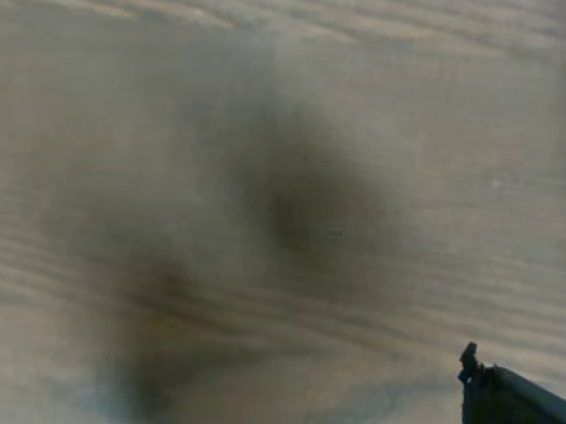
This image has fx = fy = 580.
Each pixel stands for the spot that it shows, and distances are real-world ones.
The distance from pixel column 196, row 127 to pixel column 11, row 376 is 16 cm.
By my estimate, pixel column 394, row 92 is 34 cm from the camera.
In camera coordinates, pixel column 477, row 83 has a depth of 35 cm.
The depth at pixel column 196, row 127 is 32 cm.
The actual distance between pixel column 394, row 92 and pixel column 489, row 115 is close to 5 cm.
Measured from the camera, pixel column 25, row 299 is 27 cm away.
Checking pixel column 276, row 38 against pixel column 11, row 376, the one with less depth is pixel column 11, row 376.
